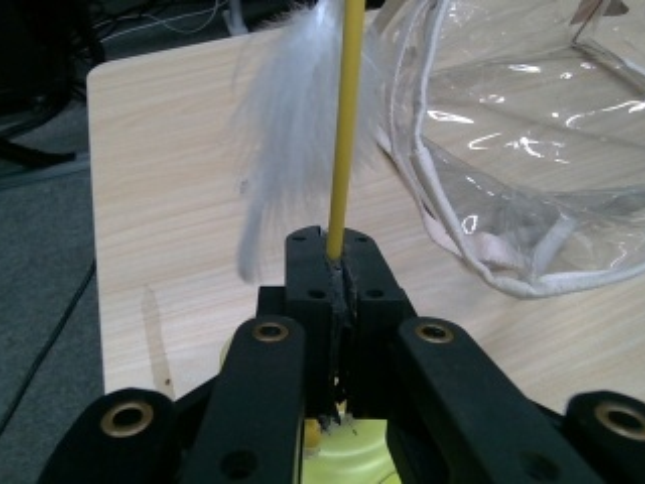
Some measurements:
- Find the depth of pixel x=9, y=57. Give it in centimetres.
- 121.7 centimetres.
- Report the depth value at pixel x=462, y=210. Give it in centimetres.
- 31.0 centimetres.
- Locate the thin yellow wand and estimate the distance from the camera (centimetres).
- x=345, y=122, 8.8 centimetres
